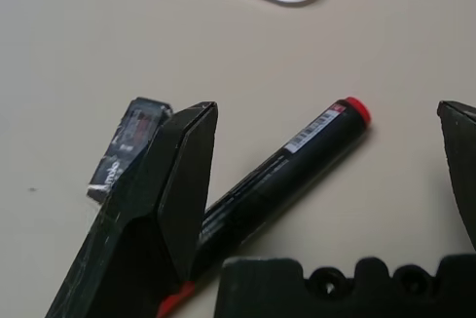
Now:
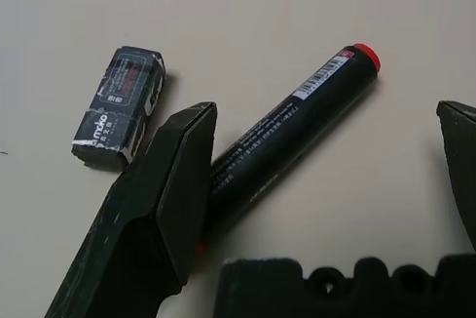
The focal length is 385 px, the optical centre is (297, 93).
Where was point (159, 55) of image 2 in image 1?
[168, 106]
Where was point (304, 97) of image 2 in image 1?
[294, 150]
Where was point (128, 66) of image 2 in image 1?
[139, 117]
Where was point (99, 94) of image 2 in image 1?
[113, 142]
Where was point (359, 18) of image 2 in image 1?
[356, 69]
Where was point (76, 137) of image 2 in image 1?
[91, 181]
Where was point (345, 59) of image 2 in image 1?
[336, 113]
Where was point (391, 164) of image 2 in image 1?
[378, 214]
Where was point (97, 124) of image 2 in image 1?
[110, 170]
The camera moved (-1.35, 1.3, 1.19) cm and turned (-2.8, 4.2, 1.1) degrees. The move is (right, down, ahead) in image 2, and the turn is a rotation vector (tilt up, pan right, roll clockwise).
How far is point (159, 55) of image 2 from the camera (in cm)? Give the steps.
In image 1: (168, 106)
Lens distortion: small
With the camera's turn undone = (168, 106) rotated by (2.8, -4.2, -1.1) degrees = (136, 90)
Parallax in y = 90 - 55 = 35 px
Pixels from centre = 90 - 93 = -3 px
Depth = (focal length × move down - pixels from centre × move ahead) / parallax = (385 × 1.3 - (-3) × 1.19) / 35 = (500.5 - (-3.57)) / 35 = 504.07 / 35 = 14.4 cm
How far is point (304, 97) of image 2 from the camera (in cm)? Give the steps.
In image 1: (294, 150)
Lens distortion: small
With the camera's turn undone = (294, 150) rotated by (2.8, -4.2, -1.1) degrees = (267, 131)
Parallax in x = 267 - 304 = -37 px
Pixels from centre = 267 - 297 = -30 px
Depth = (focal length × move right - pixels from centre × move ahead) / parallax = (385 × (-1.35) - (-30) × 1.19) / (-37) = (-519.75 - (-35.7)) / (-37) = -484.05 / (-37) = 13.1 cm
